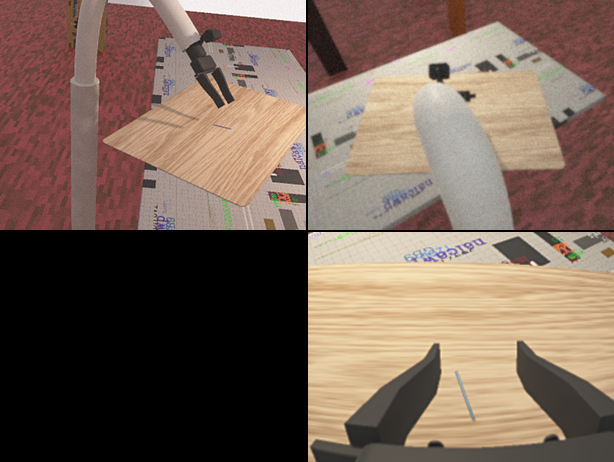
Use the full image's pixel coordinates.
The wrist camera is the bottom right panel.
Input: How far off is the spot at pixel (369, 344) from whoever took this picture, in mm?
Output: roughly 253 mm
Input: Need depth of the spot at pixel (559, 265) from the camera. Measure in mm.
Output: roughly 350 mm
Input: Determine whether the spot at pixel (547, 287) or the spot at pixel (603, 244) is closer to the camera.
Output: the spot at pixel (547, 287)
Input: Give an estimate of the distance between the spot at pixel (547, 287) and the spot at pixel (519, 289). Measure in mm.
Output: roughly 43 mm
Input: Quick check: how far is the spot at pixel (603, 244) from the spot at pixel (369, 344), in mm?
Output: roughly 452 mm
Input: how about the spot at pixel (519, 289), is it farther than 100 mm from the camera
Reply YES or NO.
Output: YES
